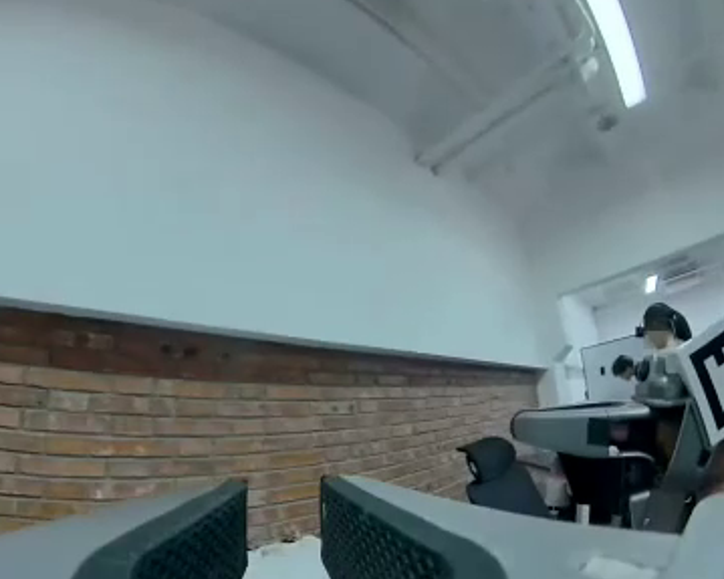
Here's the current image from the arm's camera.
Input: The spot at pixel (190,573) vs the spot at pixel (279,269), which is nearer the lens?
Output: the spot at pixel (190,573)
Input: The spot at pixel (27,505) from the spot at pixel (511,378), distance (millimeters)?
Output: 2958 mm
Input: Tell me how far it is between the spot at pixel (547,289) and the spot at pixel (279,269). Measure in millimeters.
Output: 3184 mm
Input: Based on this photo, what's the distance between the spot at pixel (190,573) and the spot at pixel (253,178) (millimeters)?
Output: 1173 mm
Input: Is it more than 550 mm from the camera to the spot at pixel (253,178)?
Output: yes
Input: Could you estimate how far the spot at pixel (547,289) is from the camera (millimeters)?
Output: 3221 mm
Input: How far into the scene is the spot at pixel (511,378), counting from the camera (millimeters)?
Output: 2461 mm
